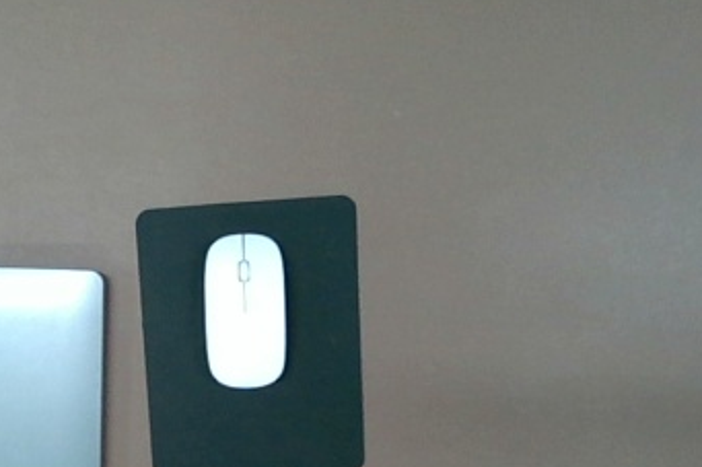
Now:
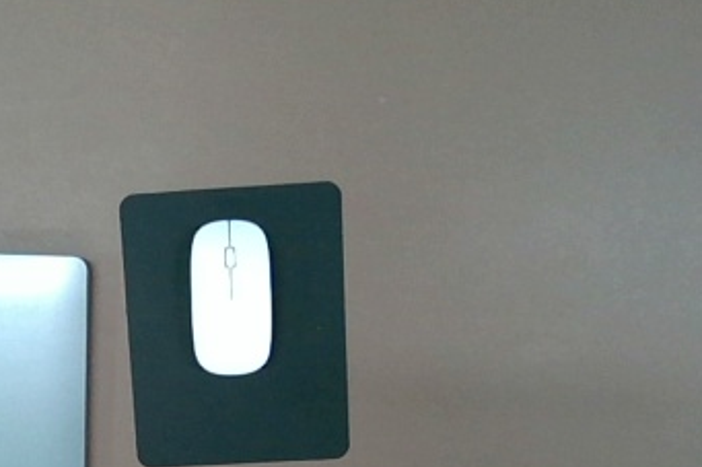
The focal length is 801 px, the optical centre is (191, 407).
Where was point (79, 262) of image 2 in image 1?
[95, 276]
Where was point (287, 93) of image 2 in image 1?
[301, 108]
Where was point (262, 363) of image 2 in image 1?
[276, 376]
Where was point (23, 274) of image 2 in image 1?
[41, 288]
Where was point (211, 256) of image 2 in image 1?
[225, 269]
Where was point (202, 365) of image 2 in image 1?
[217, 377]
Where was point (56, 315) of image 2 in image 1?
[72, 328]
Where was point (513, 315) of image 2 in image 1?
[531, 329]
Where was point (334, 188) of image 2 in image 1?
[348, 201]
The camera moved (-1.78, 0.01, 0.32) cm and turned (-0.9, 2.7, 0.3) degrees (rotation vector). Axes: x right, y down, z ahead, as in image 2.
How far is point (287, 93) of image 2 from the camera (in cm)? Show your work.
Same point in image 1: (301, 108)
Lens distortion: small
Corrected for the turn = (301, 108) rotated by (0.9, -2.7, -0.3) degrees = (262, 95)
Parallax in x = 262 - 287 = -25 px
Pixels from centre = 262 - 191 = 71 px
Depth = (focal length * move right - pixels from centre * move ahead) / parallax = (801 * (-1.78) - 71 * 0.32) / (-25) = (-1425.78 - 22.72) / (-25) = -1448.5 / (-25) = 57.9 cm
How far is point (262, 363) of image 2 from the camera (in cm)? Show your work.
Same point in image 1: (276, 376)
Lens distortion: small
Corrected for the turn = (276, 376) rotated by (0.9, -2.7, -0.3) degrees = (238, 363)
Parallax in x = 238 - 262 = -24 px
Pixels from centre = 238 - 191 = 47 px
Depth = (focal length * move right - pixels from centre * move ahead) / parallax = (801 * (-1.78) - 47 * 0.32) / (-24) = (-1425.78 - 15.04) / (-24) = -1440.82 / (-24) = 60.0 cm
